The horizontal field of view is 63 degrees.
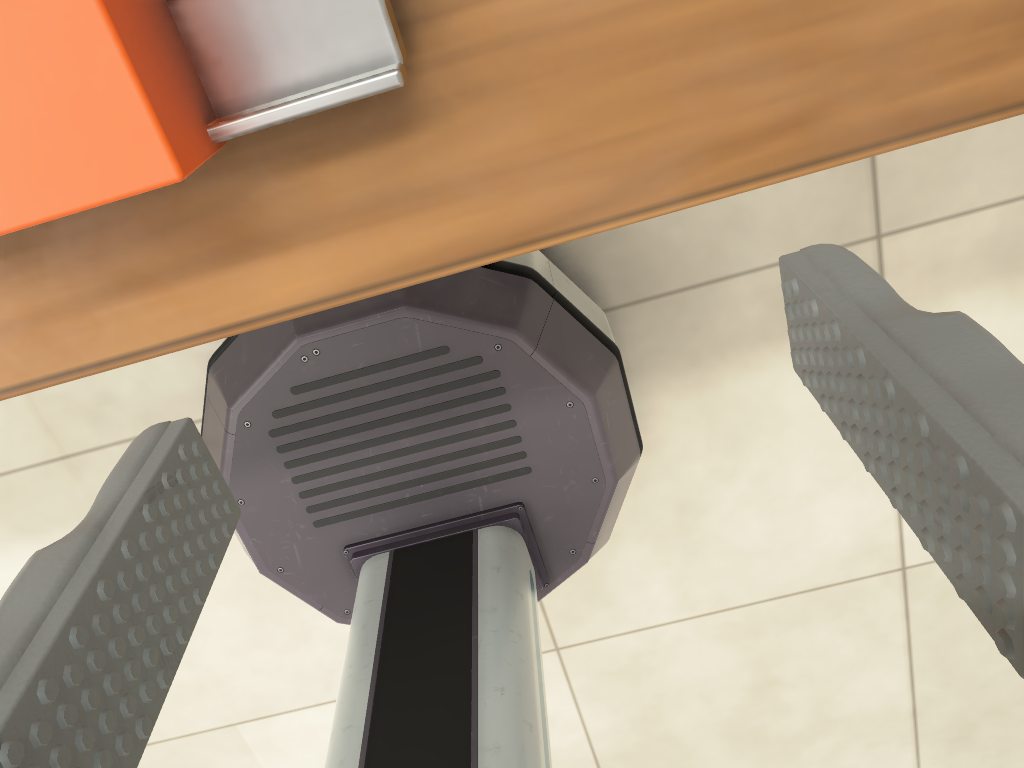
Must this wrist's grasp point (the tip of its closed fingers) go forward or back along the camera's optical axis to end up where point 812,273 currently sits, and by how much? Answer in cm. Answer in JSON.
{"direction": "back", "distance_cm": 1.9}

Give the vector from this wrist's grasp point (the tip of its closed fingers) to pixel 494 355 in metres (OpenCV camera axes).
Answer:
(-0.016, -0.032, 0.766)

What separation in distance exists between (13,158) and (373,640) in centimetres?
72.4

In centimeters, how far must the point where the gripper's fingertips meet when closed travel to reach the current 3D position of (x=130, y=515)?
6.0

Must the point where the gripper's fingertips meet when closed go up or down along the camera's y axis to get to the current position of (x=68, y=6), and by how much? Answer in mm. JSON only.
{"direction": "up", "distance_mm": 100}

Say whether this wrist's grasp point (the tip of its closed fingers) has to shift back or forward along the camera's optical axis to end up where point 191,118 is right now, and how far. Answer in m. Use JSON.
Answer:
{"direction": "forward", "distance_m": 0.111}

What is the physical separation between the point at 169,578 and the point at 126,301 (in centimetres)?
23.5

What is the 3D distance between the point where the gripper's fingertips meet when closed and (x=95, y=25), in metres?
0.161

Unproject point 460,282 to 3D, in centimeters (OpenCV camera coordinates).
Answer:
(-5.6, -11.1, 91.6)

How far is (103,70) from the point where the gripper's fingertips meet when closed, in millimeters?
159

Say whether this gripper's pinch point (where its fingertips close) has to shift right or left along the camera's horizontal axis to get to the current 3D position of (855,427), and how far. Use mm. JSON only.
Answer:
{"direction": "right", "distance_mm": 52}

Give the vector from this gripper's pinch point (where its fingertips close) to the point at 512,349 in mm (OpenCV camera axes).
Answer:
(4, -39, 764)

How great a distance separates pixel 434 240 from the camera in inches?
12.69

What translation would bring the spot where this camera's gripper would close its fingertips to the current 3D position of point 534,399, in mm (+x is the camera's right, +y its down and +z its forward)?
(29, 16, 793)

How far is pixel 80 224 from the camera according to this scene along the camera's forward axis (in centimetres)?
31.4

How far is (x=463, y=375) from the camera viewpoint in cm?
92.2

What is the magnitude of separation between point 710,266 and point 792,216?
123mm

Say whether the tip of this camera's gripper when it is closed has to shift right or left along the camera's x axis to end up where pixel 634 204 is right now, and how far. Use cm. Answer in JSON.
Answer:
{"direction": "right", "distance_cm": 5.0}

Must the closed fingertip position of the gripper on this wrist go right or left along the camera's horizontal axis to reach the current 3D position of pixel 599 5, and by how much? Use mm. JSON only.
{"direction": "right", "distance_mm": 33}

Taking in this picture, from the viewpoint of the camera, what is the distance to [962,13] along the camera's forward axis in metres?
0.291
